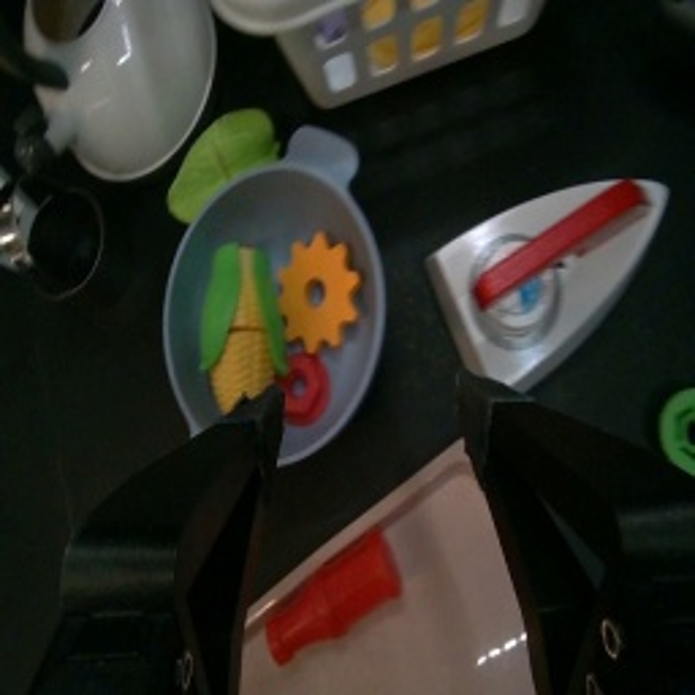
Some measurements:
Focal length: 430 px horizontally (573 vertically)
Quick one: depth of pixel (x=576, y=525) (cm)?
8.2 cm.

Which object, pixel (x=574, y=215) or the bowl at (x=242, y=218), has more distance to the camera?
The bowl at (x=242, y=218).

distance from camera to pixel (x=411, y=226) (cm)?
25.6 cm.

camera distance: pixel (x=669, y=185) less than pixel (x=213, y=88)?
Yes.

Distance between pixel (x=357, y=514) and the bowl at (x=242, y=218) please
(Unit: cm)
14.0 cm.

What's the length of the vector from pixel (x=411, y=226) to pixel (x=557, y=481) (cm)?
18.4 cm.

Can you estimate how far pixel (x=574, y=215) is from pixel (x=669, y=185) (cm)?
10.7 cm.

